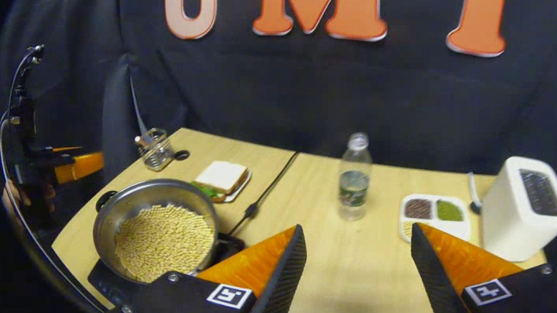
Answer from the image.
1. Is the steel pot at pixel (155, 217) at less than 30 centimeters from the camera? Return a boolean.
false
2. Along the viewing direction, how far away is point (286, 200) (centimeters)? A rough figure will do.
Estimated at 59 centimeters.
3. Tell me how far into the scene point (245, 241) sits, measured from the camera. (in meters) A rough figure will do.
It's roughly 0.50 meters from the lens.
